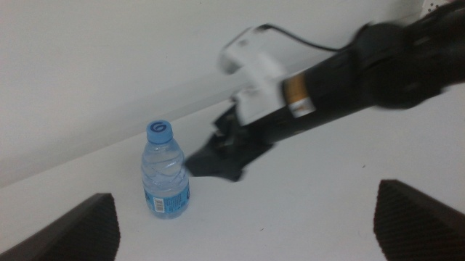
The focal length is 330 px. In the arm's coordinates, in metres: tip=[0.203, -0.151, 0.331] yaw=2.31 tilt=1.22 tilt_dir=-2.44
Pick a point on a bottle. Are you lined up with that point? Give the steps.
Bottle: pixel (166, 180)
Spot straight below the gripper: below the picture
Offset right in the picture: about -0.076 m
Offset up in the picture: about 0.222 m
Picture right, in the arm's axes = (cos(yaw), sin(yaw)) = (cos(2.31), sin(2.31)) = (-0.674, 0.739)
Picture up, in the arm's axes = (-sin(yaw), cos(yaw)) = (-0.739, -0.674)
Move = offset right * picture right + offset up * picture up = -0.076 * (-0.674, 0.739) + 0.222 * (-0.739, -0.674) = (-0.113, -0.206) m
Target = tip + move = (0.203, -0.151) + (-0.113, -0.206) = (0.090, -0.357) m
Distance to move = sqrt((-0.113)^2 + (-0.206)^2) = 0.235 m
Lined up (within 0.02 m)? 0.235 >= 0.02, so no
